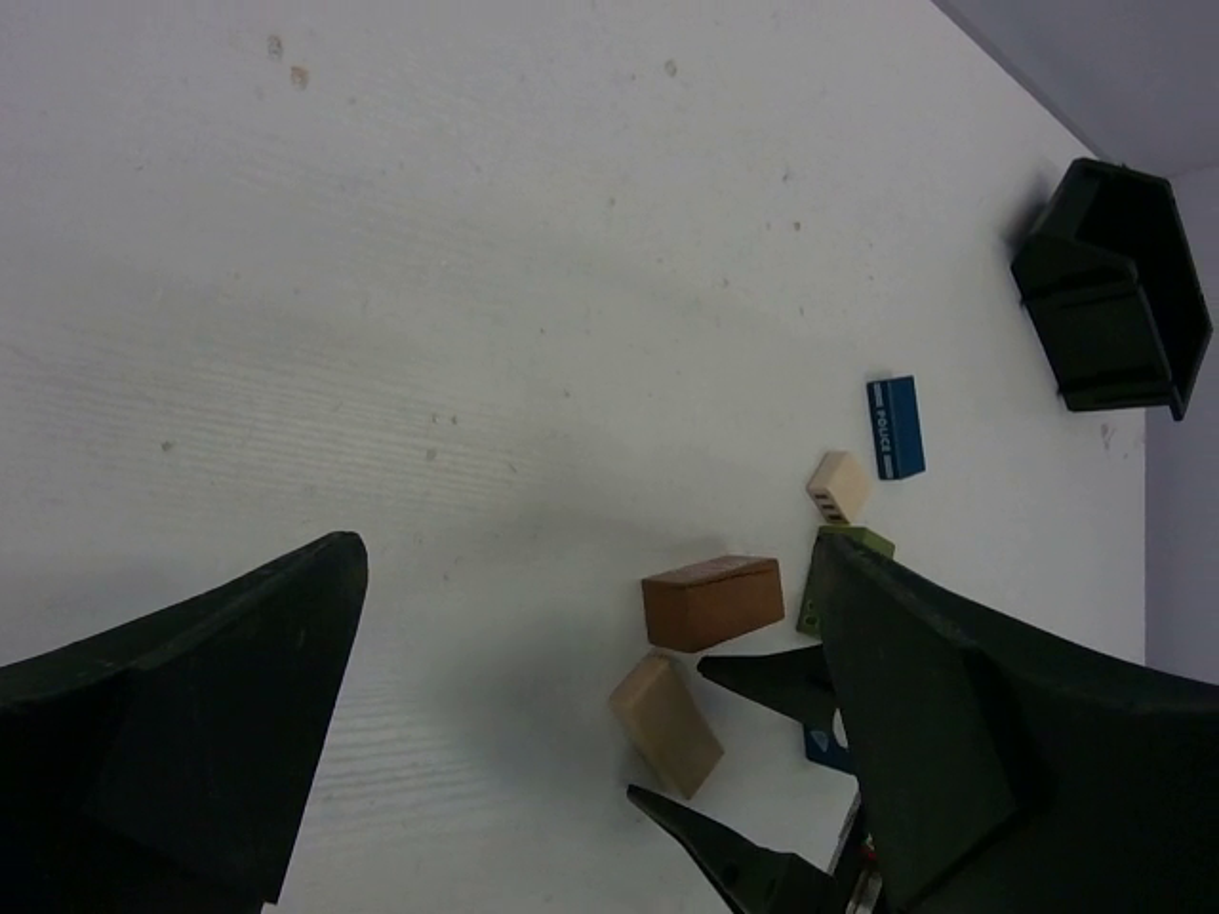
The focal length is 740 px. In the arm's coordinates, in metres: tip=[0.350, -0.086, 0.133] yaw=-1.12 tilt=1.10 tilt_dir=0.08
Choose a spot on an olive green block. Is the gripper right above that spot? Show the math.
Olive green block: pixel (823, 553)
Where the gripper would land: (362, 576)
Error right in the picture ~ 0.024 m
Error up in the picture ~ 0.006 m
Picture right, in the arm's axes = (cos(yaw), sin(yaw)) = (cos(-1.12), sin(-1.12)) = (0.436, -0.900)
Picture up, in the arm's axes = (-sin(yaw), cos(yaw)) = (0.900, 0.436)
Move = error right * picture right + error up * picture up = 0.024 * (0.436, -0.900) + 0.006 * (0.900, 0.436) = (0.016, -0.019) m
Target = tip + move = (0.350, -0.086) + (0.016, -0.019) = (0.366, -0.105) m
Distance to move = sqrt(0.016**2 + (-0.019)**2) = 0.025 m
Lined up (within 0.02 m)? 0.025 >= 0.02, so no
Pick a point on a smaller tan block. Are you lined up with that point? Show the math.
Smaller tan block: pixel (839, 486)
Where the gripper would land: (362, 576)
Error right in the picture ~ 0.253 m
Error up in the picture ~ 0.048 m
Picture right, in the arm's axes = (cos(yaw), sin(yaw)) = (cos(-1.12), sin(-1.12)) = (0.436, -0.900)
Picture up, in the arm's axes = (-sin(yaw), cos(yaw)) = (0.900, 0.436)
Move = error right * picture right + error up * picture up = 0.253 * (0.436, -0.900) + 0.048 * (0.900, 0.436) = (0.154, -0.207) m
Target = tip + move = (0.350, -0.086) + (0.154, -0.207) = (0.504, -0.293) m
Distance to move = sqrt(0.154**2 + (-0.207)**2) = 0.258 m
Lined up (within 0.02 m)? 0.258 >= 0.02, so no
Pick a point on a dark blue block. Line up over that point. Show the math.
Dark blue block: pixel (896, 425)
Where the gripper would land: (362, 576)
Error right in the picture ~ 0.306 m
Error up in the picture ~ 0.088 m
Picture right, in the arm's axes = (cos(yaw), sin(yaw)) = (cos(-1.12), sin(-1.12)) = (0.436, -0.900)
Picture up, in the arm's axes = (-sin(yaw), cos(yaw)) = (0.900, 0.436)
Move = error right * picture right + error up * picture up = 0.306 * (0.436, -0.900) + 0.088 * (0.900, 0.436) = (0.213, -0.237) m
Target = tip + move = (0.350, -0.086) + (0.213, -0.237) = (0.563, -0.323) m
Distance to move = sqrt(0.213**2 + (-0.237)**2) = 0.319 m
Lined up already (within 0.02 m)? 0.319 >= 0.02, so no
